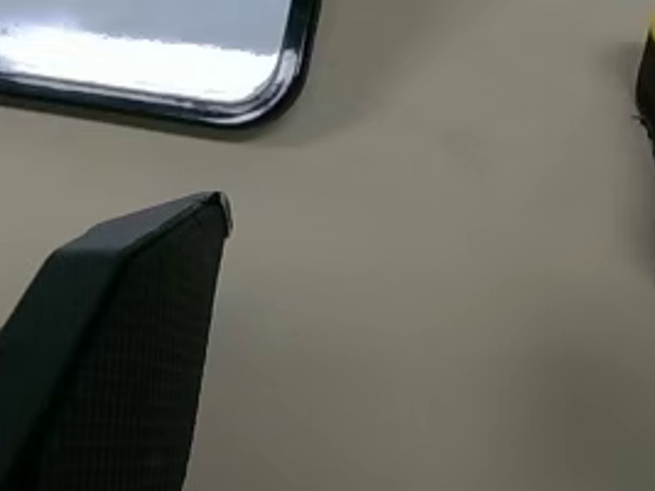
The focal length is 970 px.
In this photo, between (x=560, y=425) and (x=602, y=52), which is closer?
(x=560, y=425)

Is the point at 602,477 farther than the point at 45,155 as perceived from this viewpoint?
No

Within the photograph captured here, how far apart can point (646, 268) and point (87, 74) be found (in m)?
0.115

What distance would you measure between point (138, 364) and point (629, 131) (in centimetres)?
13.9

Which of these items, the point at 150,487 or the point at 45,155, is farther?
the point at 45,155

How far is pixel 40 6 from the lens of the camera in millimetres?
199

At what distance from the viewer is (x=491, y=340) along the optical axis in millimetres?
164

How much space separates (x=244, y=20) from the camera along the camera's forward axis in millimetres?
191

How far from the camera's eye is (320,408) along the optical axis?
0.151m

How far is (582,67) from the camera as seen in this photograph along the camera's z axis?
20.2cm

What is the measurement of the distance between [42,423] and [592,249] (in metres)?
0.129

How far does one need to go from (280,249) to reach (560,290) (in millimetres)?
51

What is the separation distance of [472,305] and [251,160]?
54 millimetres

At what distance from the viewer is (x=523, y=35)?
0.682 ft

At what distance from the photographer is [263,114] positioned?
0.191m

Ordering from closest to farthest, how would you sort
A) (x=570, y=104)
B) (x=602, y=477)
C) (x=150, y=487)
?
1. (x=150, y=487)
2. (x=602, y=477)
3. (x=570, y=104)

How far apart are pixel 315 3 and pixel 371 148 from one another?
1.22 inches

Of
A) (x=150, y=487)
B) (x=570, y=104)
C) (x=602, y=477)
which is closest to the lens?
(x=150, y=487)

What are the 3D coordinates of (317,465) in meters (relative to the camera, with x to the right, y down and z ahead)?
(-0.001, 0.031, 0.144)

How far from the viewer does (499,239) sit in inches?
7.00

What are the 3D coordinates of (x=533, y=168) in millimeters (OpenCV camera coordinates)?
(41, -15, 187)

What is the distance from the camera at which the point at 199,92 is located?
19.2cm

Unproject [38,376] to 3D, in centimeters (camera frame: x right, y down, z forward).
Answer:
(-1.9, 0.9, 6.9)
